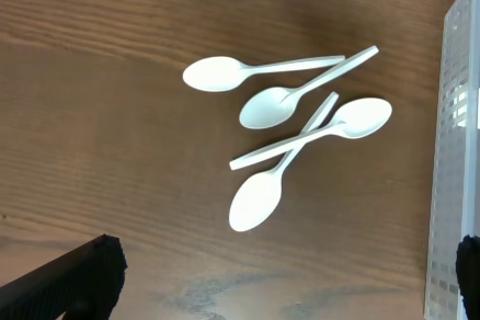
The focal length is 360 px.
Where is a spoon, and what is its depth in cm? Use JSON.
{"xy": [361, 117], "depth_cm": 35.8}
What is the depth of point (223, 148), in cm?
35.4
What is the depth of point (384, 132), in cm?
36.4
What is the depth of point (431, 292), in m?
0.319
